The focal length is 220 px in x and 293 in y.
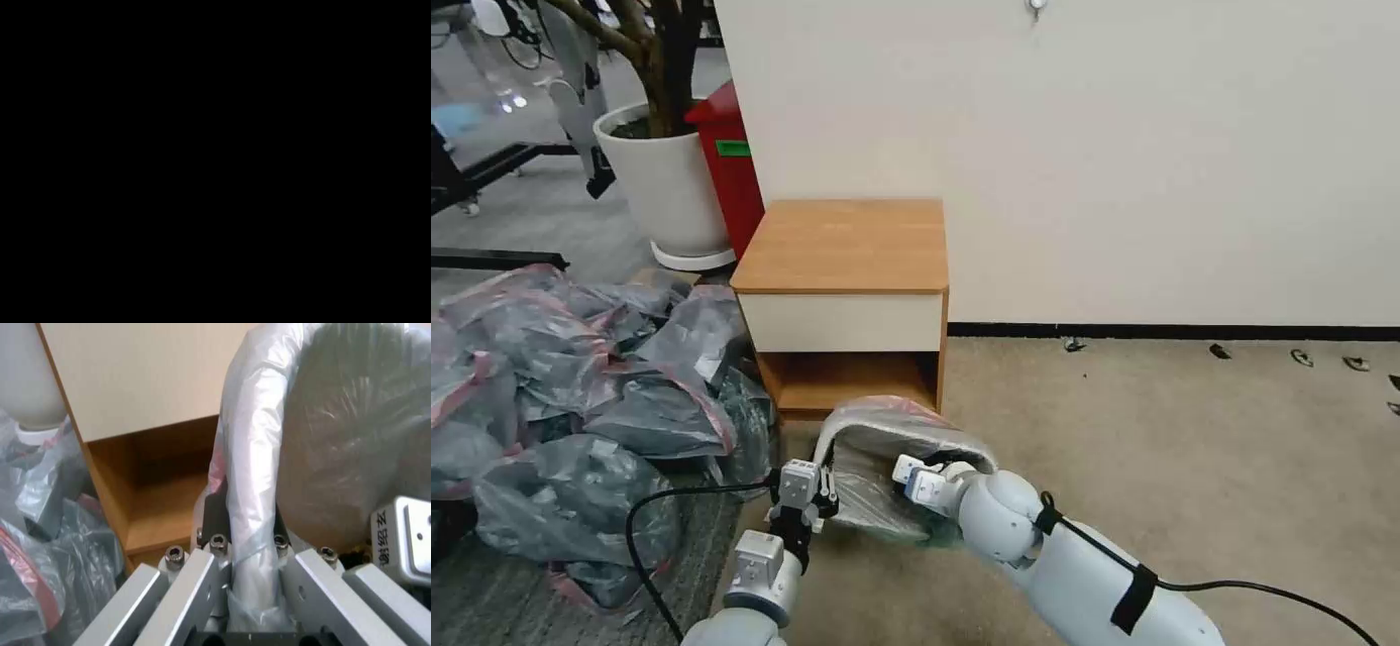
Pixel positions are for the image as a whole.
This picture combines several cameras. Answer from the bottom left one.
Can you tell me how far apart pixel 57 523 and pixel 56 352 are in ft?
0.879

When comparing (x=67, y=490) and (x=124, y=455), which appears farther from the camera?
(x=124, y=455)

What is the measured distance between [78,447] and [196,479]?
0.294 m

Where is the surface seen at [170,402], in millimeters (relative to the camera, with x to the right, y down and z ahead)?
(-71, -97, 345)

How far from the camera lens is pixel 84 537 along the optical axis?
40.0 cm

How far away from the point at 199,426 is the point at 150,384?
38.4 centimetres

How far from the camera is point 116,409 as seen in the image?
33.5 cm

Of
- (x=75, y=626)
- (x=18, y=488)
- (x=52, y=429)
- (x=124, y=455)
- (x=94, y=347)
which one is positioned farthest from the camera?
(x=52, y=429)

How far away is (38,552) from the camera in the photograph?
0.308 m

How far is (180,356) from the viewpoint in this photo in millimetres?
319

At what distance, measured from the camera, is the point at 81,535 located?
398 millimetres

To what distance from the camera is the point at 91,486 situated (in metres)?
0.538

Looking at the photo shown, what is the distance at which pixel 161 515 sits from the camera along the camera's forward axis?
0.545 meters

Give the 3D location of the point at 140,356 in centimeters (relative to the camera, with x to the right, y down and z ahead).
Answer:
(-10.5, -13.6, 31.0)

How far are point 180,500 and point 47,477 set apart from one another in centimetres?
28.4

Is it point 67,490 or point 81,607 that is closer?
point 81,607

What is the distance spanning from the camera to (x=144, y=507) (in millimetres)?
567
